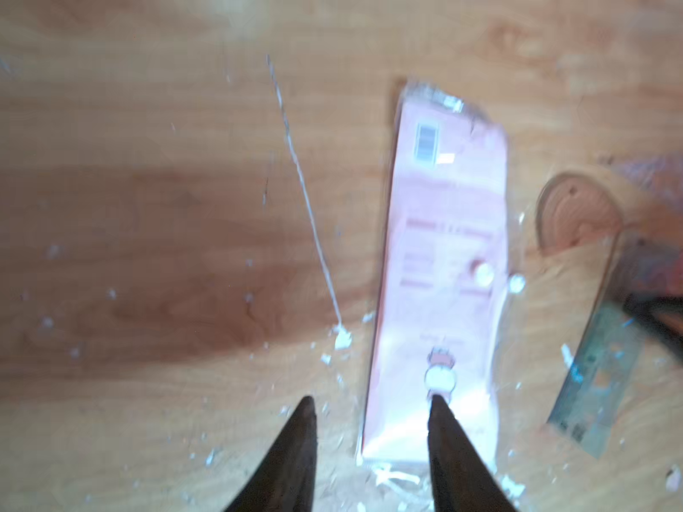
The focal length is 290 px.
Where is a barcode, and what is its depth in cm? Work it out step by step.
Location: (426, 132)
Opposite edges: (424, 162), (428, 125)
Size in the image = √((428 − 424)² + (162 − 125)²) = 37 px
Actual size ≈ 2.5 cm
Depth = focal length × actual size / size in the image = 290 × 2.5 / 37 = 19.6 cm
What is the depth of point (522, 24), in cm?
26.3
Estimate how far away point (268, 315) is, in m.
0.163
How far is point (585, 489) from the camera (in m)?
0.200
